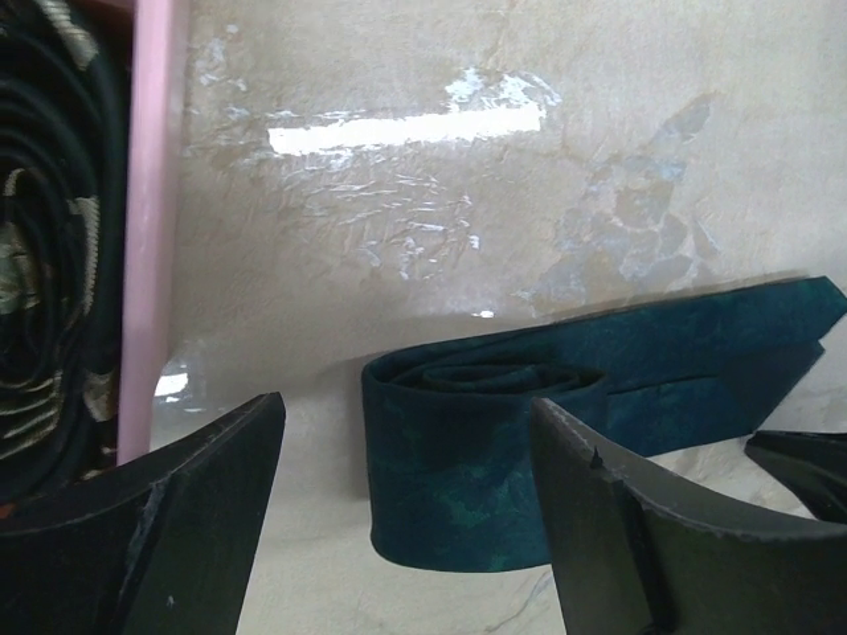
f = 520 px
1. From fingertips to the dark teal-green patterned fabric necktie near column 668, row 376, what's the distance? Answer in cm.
14.8 centimeters
